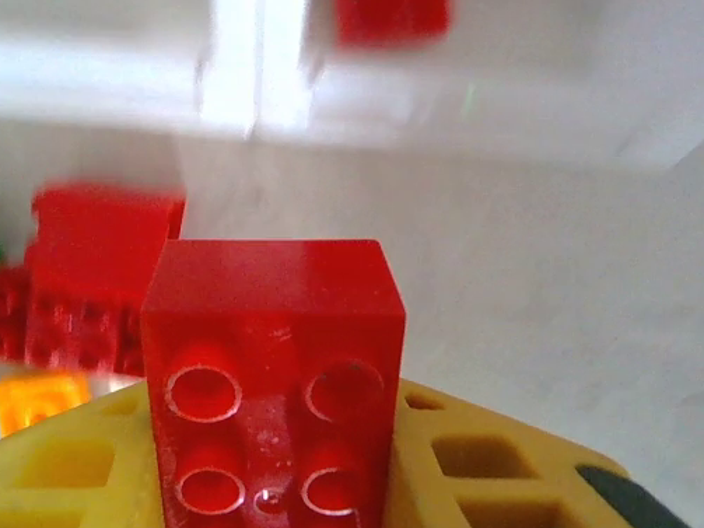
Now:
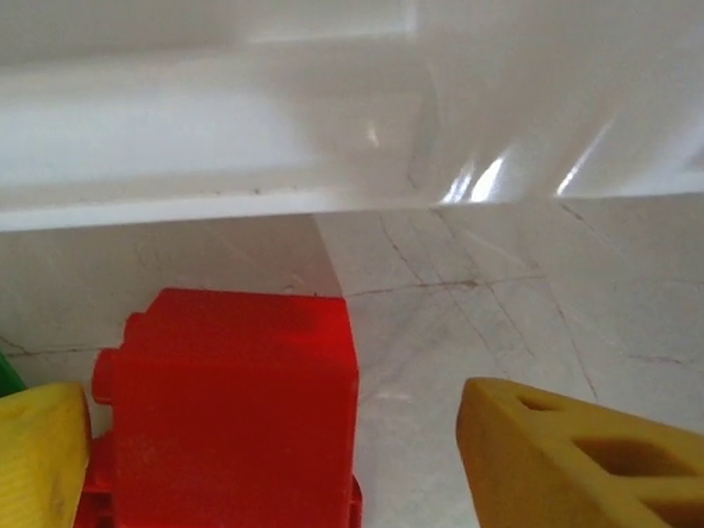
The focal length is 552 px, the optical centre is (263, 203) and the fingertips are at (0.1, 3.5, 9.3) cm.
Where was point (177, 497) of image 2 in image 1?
[65, 269]
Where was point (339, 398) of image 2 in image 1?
[157, 223]
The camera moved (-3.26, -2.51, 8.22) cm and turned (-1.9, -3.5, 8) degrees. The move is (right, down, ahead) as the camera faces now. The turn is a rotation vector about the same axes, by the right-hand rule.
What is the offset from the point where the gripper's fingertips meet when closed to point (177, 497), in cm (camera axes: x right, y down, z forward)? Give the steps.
Same point in image 1: (65, 269)
Lens distortion: small
Without the rotation = (65, 269) rotated by (1.9, 3.5, -8) degrees = (112, 273)
Disparity in y = 273 − 497 = -224 px
Pixels from centre = 273 − 203 = 70 px
Depth = (focal length × move down − pixels from centre × move ahead) / disparity = (552 × (-2.51) − 70 × 8.22) / (-224) = (-1385.52 − 575.4) / (-224) = -1960.92 / (-224) = 8.8 cm
Right of the camera = (x − centre x) × depth / focal length = (177 − 263) × 8.8 / 552 = -1.4 cm
Down from the camera = (y − centre y) × depth / focal length = (497 − 203) × 8.8 / 552 = 4.7 cm
Offset = (right, down, depth) − fingertips = (-1.4, 4.7, 8.8) − (0.1, 3.5, 9.3) = (-1.5, 1.2, -0.5) cm
Is that point where the fingertips would close? yes
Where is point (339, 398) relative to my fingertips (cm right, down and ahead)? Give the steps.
Same point in image 1: (157, 223)
Lens distortion: small
Without the rotation = (157, 223) rotated by (1.9, 3.5, -8) degrees = (194, 217)
Disparity in y = 217 − 398 = -181 px
Pixels from centre = 217 − 203 = 14 px
Depth = (focal length × move down − pixels from centre × move ahead) / disparity = (552 × (-2.51) − 14 × 8.22) / (-181) = (-1385.52 − 115.08) / (-181) = -1500.6 / (-181) = 8.3 cm
Right of the camera = (x − centre x) × depth / focal length = (339 − 263) × 8.3 / 552 = 1.1 cm
Down from the camera = (y − centre y) × depth / focal length = (398 − 203) × 8.3 / 552 = 2.9 cm
Offset = (right, down, depth) − fingertips = (1.1, 2.9, 8.3) − (0.1, 3.5, 9.3) = (1.0, -0.6, -1.0) cm
Is that point where the fingertips would close? yes
